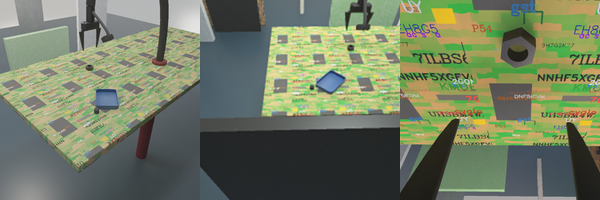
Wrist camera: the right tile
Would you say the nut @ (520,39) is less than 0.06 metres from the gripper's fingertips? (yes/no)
no
